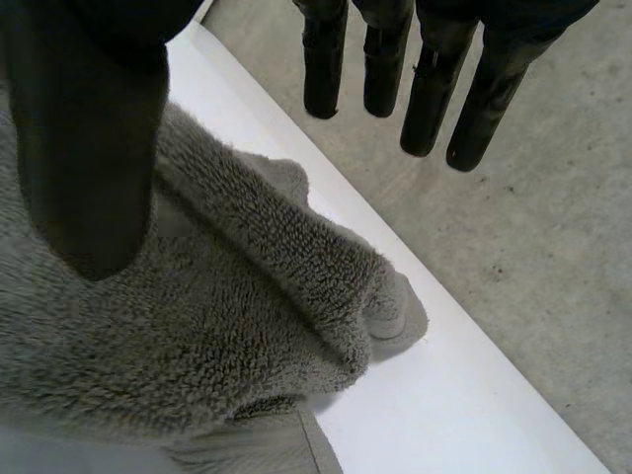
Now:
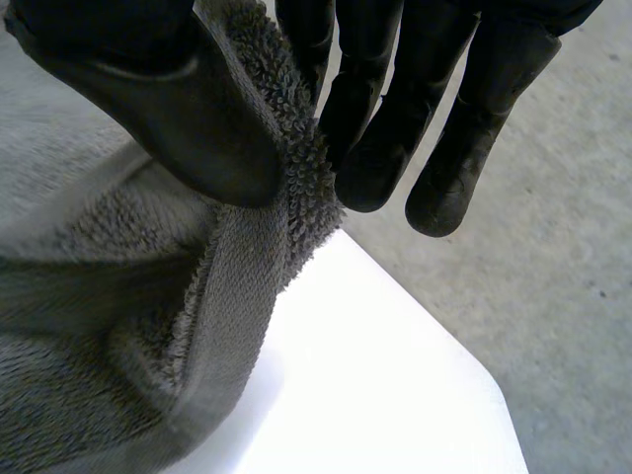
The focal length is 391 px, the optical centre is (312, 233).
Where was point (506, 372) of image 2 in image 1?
out of view
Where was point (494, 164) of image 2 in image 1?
out of view
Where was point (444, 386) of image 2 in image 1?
out of view
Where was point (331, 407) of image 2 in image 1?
out of view
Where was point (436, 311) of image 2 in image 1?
out of view
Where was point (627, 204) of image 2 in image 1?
out of view
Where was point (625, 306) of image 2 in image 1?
out of view
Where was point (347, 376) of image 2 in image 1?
out of view
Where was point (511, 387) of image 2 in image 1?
out of view
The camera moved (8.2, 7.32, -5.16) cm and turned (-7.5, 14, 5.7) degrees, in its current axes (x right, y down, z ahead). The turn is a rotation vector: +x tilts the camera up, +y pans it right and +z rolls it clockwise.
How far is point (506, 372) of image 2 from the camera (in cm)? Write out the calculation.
Match in image 1: out of view, so can't triangulate
Estimated depth ≈ 64.0 cm
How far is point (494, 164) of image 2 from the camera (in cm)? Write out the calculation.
Match in image 1: out of view, so can't triangulate
Estimated depth ≈ 59.4 cm
